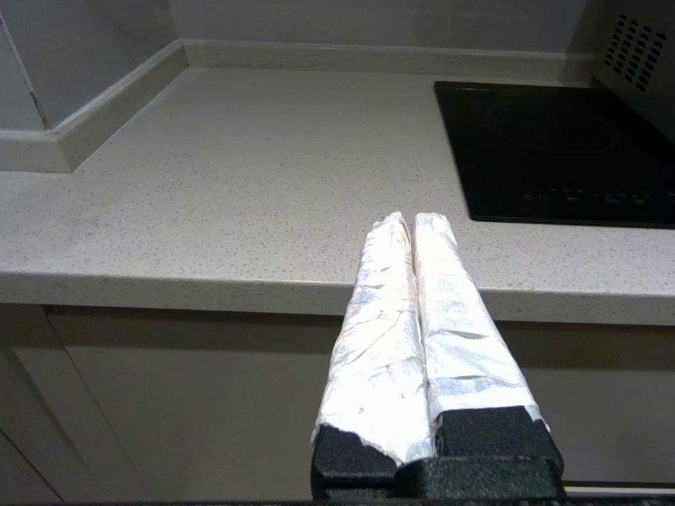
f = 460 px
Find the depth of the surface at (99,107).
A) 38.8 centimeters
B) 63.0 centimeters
B
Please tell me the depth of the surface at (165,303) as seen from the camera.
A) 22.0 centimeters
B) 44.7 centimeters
B
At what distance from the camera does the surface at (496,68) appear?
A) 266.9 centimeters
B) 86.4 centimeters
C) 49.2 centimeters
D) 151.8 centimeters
B
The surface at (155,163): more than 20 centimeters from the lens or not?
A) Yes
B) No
A
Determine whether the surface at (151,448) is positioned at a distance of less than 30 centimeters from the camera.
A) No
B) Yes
A
